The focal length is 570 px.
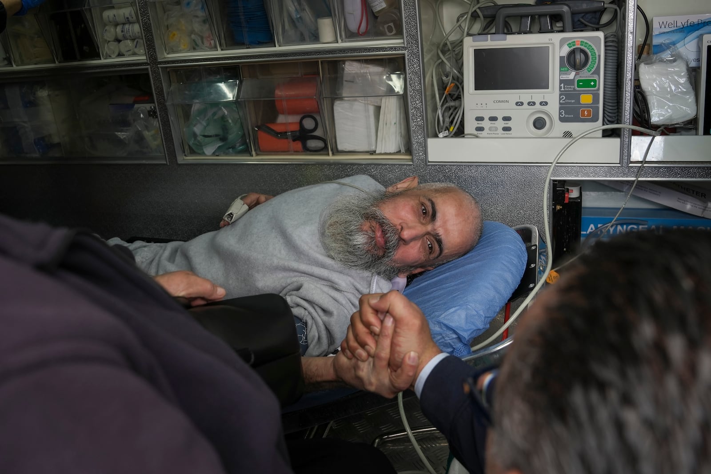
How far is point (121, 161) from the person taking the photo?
252cm

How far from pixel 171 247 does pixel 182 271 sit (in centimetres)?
79

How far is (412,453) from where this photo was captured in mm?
1862

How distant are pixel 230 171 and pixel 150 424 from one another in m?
1.94

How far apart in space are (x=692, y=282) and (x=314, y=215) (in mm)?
1427

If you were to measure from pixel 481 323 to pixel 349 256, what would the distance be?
0.43 m

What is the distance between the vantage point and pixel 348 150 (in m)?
2.17

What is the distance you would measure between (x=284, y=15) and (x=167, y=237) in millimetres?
1128

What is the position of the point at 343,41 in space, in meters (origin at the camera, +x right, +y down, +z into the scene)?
(-0.04, -0.68, 1.98)

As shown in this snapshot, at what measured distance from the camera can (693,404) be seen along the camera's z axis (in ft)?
1.39

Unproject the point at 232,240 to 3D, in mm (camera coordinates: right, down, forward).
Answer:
(-393, 13, 1820)

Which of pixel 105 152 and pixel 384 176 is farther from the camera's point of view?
pixel 105 152

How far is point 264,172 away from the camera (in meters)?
2.26

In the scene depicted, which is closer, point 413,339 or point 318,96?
point 413,339

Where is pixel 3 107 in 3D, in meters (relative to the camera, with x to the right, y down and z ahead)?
(-1.67, -0.62, 2.71)

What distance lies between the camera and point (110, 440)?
44cm

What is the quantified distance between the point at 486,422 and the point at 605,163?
1.40 metres

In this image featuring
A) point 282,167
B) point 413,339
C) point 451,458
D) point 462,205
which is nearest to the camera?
point 413,339

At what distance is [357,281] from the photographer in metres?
1.71

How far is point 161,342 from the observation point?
54cm

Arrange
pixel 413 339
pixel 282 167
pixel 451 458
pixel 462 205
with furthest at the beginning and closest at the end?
pixel 282 167 → pixel 462 205 → pixel 451 458 → pixel 413 339

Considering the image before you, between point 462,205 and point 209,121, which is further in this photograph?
point 209,121

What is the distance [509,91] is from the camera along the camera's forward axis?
6.08 feet
